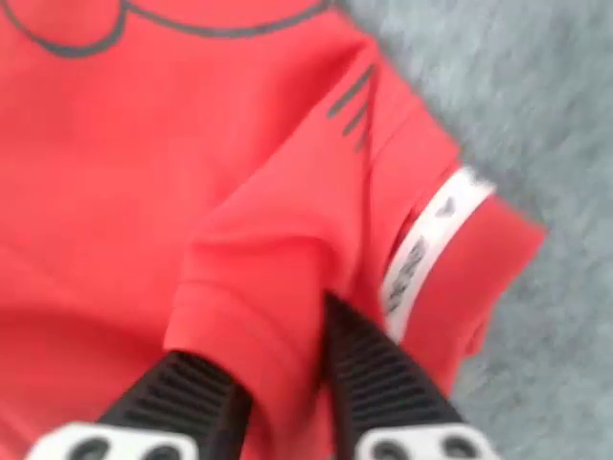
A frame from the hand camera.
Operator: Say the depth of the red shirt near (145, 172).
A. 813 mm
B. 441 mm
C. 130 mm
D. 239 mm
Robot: C. 130 mm
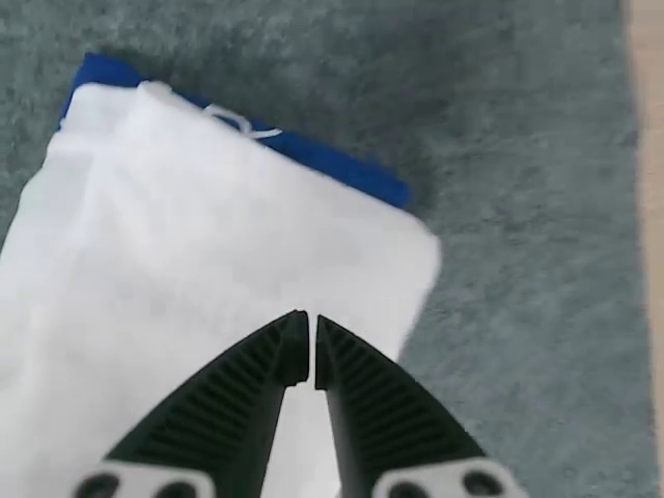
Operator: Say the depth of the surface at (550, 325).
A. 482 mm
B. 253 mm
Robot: B. 253 mm
